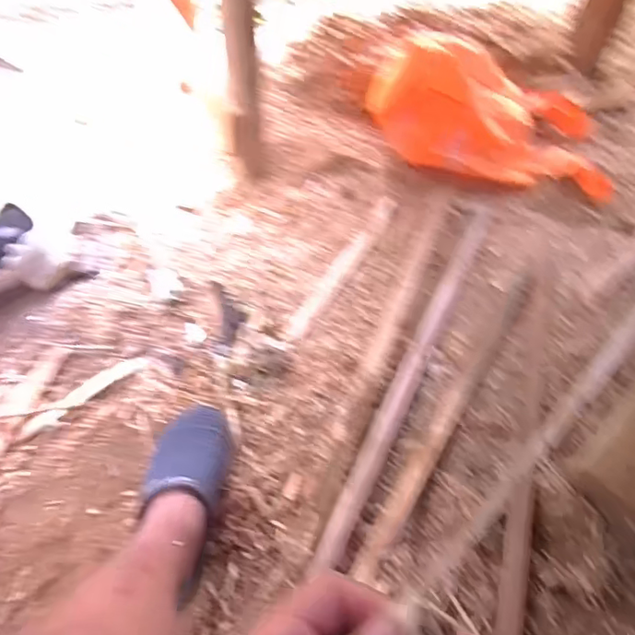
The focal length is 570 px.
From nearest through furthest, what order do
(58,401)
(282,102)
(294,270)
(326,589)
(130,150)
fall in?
1. (326,589)
2. (58,401)
3. (294,270)
4. (282,102)
5. (130,150)

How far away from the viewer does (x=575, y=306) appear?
0.971 m

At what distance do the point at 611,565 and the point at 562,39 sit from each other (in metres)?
1.223

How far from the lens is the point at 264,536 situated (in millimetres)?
705

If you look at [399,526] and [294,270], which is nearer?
[399,526]

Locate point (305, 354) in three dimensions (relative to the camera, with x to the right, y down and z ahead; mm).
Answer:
(-19, 59, 898)

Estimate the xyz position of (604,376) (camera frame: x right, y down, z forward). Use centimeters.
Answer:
(44.4, 9.2, 87.1)

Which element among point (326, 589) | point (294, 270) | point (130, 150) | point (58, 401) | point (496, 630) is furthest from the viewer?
point (130, 150)

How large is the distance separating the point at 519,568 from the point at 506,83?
98.5cm

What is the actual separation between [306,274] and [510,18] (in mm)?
842

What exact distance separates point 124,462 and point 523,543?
543 millimetres

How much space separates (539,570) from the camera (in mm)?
716

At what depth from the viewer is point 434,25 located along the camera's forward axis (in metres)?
1.291

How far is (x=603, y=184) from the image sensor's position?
1127 mm

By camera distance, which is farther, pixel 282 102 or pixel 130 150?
pixel 130 150

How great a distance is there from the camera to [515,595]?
671 mm

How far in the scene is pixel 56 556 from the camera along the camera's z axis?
69.5cm

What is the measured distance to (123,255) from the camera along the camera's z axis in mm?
1030

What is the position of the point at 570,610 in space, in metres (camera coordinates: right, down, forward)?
(0.311, 0.360, 0.672)

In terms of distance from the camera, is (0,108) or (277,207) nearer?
(277,207)

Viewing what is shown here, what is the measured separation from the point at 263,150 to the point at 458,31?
0.541 m

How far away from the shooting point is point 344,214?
1084mm

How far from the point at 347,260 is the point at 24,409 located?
572 mm
